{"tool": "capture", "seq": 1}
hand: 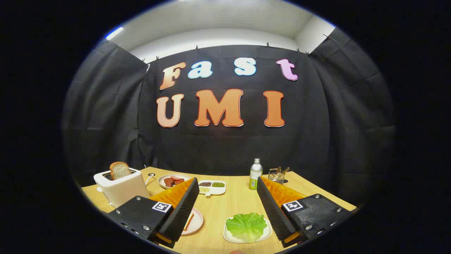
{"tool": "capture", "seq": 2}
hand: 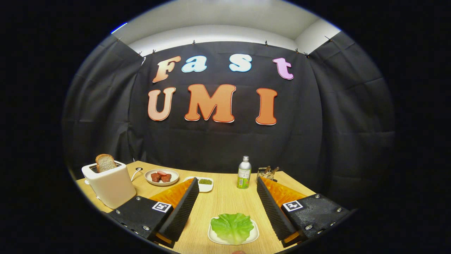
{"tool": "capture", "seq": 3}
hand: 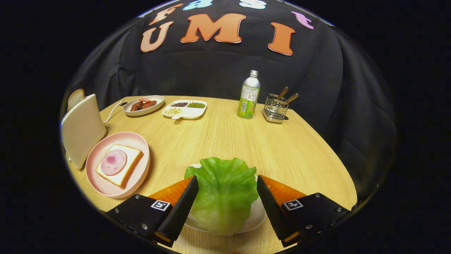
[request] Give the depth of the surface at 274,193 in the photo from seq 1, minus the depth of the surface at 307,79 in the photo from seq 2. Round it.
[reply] -66 cm
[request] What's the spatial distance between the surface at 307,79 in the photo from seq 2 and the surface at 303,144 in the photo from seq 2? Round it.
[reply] 66 cm
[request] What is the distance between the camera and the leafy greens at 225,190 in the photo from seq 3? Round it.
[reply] 16 cm
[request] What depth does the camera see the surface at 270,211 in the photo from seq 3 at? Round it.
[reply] 8 cm
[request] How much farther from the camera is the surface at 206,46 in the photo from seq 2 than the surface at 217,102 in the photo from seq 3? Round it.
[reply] 21 cm
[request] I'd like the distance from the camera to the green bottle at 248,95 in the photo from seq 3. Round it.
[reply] 38 cm
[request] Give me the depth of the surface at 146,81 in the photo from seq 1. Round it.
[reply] 95 cm
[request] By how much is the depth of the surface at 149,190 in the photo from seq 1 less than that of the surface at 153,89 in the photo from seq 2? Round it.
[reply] 43 cm
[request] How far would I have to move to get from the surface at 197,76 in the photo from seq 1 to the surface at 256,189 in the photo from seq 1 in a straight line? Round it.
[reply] 108 cm
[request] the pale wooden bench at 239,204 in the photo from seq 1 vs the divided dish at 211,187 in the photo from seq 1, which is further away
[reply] the divided dish
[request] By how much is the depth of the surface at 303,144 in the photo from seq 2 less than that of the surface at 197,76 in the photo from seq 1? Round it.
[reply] 12 cm
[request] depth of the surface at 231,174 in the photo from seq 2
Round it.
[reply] 77 cm
